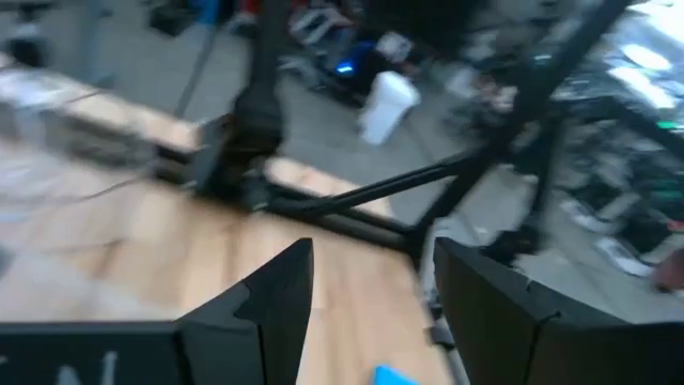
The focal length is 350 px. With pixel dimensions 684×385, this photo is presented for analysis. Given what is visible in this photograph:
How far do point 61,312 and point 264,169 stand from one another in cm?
30.4

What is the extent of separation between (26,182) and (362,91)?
3899 millimetres

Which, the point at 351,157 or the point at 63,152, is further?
the point at 351,157

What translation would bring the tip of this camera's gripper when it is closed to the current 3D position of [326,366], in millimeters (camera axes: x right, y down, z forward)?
(-32, 186, 304)

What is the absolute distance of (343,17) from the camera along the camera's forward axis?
3.654m

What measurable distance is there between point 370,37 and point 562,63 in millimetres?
3586

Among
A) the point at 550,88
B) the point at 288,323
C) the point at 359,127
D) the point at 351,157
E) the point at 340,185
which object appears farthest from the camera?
the point at 359,127

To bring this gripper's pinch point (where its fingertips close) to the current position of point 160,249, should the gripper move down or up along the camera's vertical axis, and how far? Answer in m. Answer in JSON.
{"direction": "down", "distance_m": 0.047}

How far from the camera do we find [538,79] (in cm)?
49.3

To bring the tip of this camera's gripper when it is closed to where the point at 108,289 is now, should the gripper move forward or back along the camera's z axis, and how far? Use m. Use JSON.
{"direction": "forward", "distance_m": 0.245}

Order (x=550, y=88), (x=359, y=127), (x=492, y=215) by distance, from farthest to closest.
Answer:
(x=359, y=127), (x=492, y=215), (x=550, y=88)

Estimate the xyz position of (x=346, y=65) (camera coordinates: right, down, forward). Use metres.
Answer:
(0.024, -1.475, 3.921)

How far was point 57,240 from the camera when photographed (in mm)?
363

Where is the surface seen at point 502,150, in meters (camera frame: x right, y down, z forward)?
(0.253, -0.073, 0.552)

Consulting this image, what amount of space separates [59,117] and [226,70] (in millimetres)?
2994

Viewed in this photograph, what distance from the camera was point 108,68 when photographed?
2211 mm

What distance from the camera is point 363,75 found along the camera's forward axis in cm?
394.1

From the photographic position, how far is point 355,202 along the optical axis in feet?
1.914

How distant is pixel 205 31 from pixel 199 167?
143.09 inches

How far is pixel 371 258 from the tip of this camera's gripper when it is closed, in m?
0.519

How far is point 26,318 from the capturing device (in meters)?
0.303

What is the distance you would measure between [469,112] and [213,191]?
17.362ft

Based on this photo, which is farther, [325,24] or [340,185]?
[325,24]

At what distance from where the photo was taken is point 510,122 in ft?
1.723

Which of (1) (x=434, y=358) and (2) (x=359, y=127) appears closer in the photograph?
(1) (x=434, y=358)

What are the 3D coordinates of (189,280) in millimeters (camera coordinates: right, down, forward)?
(-184, 101, 408)

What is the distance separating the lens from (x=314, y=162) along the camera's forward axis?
2.671 m
